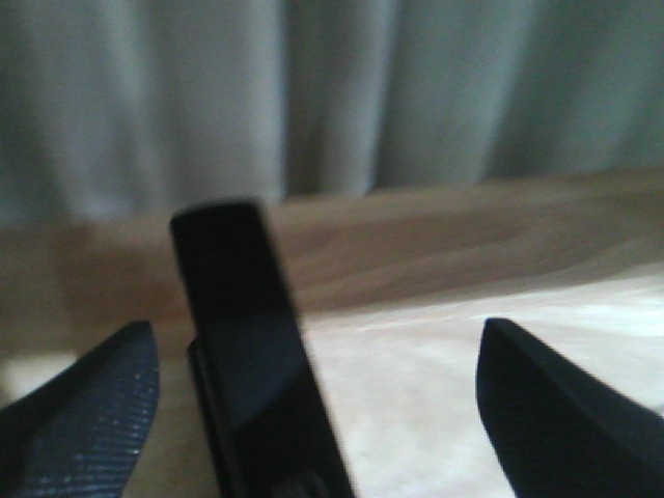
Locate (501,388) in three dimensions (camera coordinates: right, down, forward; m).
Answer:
(0.038, 0.034, 0.108)

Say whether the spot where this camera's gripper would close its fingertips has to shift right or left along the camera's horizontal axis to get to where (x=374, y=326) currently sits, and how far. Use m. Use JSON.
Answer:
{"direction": "right", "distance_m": 0.028}

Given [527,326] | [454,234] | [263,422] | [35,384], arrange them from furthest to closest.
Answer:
[454,234] → [527,326] → [35,384] → [263,422]

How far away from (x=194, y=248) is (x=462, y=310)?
0.15m

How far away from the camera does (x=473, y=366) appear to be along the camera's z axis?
0.25m

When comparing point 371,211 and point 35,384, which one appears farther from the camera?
point 371,211

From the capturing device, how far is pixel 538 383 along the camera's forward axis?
93 millimetres

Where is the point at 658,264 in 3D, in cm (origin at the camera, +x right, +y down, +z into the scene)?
(21.3, 2.3, 32.4)

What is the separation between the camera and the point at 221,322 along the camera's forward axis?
19.0 centimetres

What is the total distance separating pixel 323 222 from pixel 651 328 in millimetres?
199

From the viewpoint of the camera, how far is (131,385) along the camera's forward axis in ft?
0.33

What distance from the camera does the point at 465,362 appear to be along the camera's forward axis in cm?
25.6

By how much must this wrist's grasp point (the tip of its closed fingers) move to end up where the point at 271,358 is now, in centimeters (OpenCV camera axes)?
(-1.7, 1.6, 6.0)

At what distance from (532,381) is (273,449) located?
9.7 centimetres

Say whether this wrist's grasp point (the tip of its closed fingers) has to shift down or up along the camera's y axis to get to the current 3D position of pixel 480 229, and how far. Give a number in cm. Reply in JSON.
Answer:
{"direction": "up", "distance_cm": 2.9}

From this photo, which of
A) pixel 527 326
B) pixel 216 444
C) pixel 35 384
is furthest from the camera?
pixel 527 326

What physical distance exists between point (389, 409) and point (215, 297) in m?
0.10

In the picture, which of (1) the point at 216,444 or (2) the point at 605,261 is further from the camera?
(2) the point at 605,261

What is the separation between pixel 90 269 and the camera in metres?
0.28

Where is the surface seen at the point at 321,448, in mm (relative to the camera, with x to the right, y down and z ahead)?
(0, 70, 162)

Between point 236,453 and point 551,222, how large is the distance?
0.27 metres

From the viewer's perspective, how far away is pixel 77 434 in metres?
0.08

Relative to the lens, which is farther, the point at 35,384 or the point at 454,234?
the point at 454,234

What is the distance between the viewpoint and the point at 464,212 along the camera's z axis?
34.3 centimetres

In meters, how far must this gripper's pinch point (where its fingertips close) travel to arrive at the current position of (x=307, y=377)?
0.06

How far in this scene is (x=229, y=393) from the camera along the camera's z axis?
6.74 inches
